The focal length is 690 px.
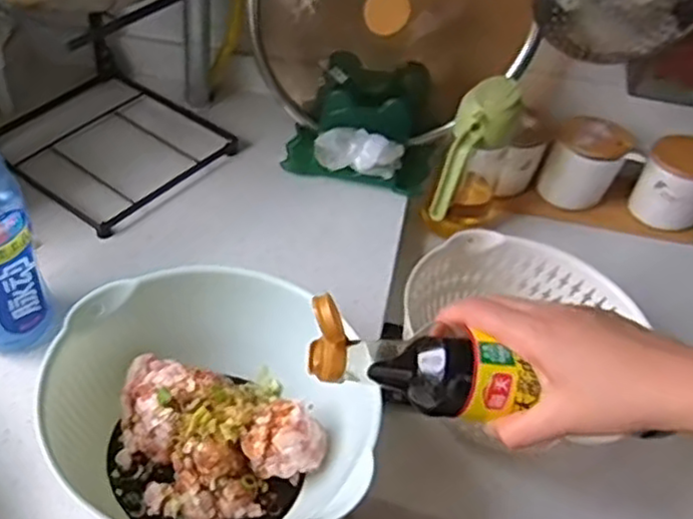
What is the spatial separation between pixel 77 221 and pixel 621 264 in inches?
26.88

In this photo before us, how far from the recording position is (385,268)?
0.797 metres

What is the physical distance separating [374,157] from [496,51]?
0.258m

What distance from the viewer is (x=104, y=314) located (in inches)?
21.72

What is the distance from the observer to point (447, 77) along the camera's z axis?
40.50 inches

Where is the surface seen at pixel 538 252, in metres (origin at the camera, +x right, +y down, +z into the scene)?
(0.187, -0.002, 0.772)

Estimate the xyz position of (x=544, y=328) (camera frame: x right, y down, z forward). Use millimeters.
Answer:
(112, 43, 442)

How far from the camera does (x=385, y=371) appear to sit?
45.6 centimetres

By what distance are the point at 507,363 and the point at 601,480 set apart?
306mm

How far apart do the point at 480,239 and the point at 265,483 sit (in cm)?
34.0

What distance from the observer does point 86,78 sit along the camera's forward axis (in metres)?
0.950

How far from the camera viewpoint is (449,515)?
63.9 cm

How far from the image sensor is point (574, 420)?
42.1cm

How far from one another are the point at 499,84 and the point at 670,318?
37.6cm

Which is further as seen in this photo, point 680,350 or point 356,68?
point 356,68

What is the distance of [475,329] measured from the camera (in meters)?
0.459

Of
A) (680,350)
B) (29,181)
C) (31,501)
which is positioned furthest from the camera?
(29,181)

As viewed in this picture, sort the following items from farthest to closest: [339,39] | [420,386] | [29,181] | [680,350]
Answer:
[339,39] → [29,181] → [420,386] → [680,350]

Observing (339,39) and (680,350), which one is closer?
(680,350)

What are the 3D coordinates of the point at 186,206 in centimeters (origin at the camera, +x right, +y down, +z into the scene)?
(-19.1, -6.1, 80.3)

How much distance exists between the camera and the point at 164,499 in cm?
51.5

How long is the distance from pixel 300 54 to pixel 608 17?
380mm

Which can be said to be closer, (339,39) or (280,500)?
(280,500)
